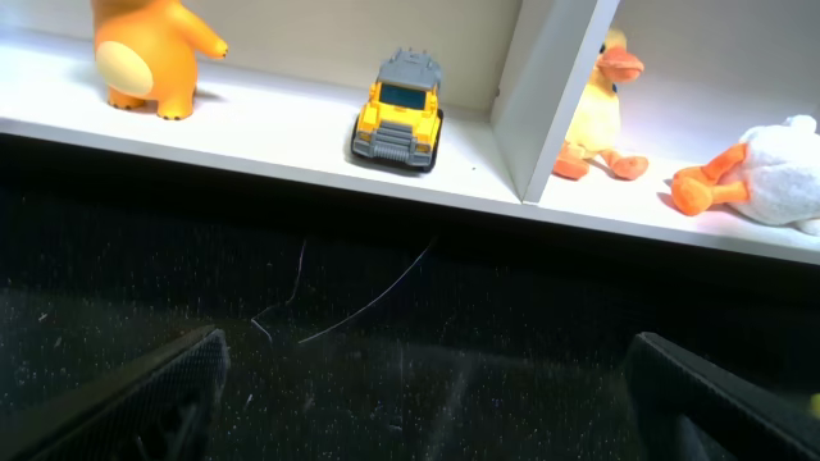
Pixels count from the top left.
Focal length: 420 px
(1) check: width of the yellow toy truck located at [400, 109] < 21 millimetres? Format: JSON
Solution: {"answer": false}
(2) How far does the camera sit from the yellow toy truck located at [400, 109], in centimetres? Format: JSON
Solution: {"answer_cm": 28.6}
